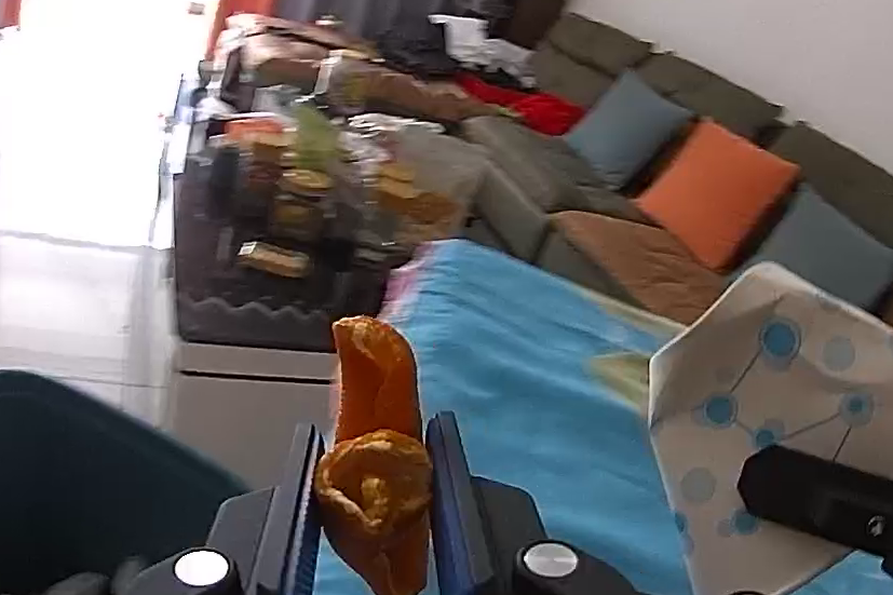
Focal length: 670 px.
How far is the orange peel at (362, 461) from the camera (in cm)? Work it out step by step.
True span ≈ 1.9 cm
Edge pixels: (320, 461), (430, 461)
Span in pixels = 430 - 320 = 110 px
Distance = focal length * true span / span in pixels = 670 * 1.9 / 110 = 11.6 cm
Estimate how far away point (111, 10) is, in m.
3.51
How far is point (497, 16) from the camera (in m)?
3.65
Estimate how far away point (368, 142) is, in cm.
134.6
